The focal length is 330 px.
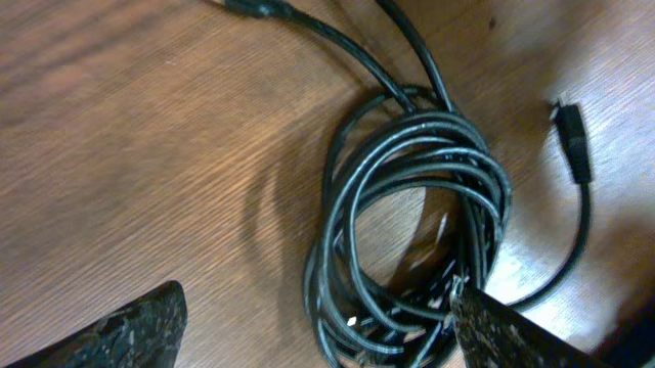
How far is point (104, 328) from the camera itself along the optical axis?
6.5 centimetres

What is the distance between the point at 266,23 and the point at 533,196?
0.184 m

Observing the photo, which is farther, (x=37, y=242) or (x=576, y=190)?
(x=576, y=190)

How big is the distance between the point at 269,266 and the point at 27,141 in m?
0.120

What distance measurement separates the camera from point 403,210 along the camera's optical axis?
0.608 feet

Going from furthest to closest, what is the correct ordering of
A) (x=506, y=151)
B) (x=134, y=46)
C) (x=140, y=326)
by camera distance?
(x=506, y=151) → (x=134, y=46) → (x=140, y=326)

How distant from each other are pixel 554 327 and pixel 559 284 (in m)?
0.033

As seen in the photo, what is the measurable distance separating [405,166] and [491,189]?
0.171ft

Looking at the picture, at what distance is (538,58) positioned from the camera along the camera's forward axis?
0.194 meters

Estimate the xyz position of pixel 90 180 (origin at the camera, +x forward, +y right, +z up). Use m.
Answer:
(0.149, -0.107, 0.002)

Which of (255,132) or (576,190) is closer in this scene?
(255,132)

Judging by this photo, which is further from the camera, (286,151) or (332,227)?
(286,151)

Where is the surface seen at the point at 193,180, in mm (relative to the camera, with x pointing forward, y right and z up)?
(159, -64, 2)

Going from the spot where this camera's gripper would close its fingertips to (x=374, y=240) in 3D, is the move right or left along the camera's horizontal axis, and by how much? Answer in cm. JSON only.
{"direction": "right", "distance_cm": 2.6}

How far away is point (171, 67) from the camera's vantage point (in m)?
0.151

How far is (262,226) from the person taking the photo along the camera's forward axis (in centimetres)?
16.9

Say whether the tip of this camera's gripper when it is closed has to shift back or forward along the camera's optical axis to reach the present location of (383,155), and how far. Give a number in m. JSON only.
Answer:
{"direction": "forward", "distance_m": 0.052}

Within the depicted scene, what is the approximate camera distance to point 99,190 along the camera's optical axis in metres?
0.150

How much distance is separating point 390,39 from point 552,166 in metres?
0.129

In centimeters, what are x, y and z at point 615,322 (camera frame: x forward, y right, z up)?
(23.4, 20.4, -9.8)

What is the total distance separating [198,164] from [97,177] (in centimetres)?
4.4

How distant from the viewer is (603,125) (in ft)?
0.691

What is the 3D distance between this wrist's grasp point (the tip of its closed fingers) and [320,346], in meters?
0.088

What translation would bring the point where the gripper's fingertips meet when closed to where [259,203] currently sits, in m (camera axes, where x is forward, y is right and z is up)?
(0.072, -0.034, 0.024)

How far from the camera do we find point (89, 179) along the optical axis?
0.487ft

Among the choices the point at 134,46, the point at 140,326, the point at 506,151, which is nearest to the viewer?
the point at 140,326

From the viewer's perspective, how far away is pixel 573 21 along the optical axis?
19.6 centimetres
